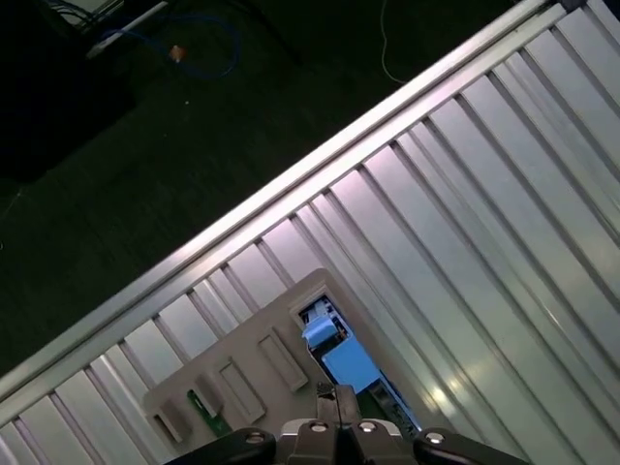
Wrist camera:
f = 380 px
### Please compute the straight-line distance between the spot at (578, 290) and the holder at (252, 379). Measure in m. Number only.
0.318

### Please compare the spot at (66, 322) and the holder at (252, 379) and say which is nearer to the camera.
holder at (252, 379)

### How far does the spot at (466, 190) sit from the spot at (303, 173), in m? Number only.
0.157

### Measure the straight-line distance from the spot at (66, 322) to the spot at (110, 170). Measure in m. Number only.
0.480

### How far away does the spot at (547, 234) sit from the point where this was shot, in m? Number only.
0.364

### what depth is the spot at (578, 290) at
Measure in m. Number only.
0.361

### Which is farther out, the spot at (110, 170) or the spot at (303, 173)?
spot at (110, 170)

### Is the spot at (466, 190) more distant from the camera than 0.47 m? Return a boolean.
false

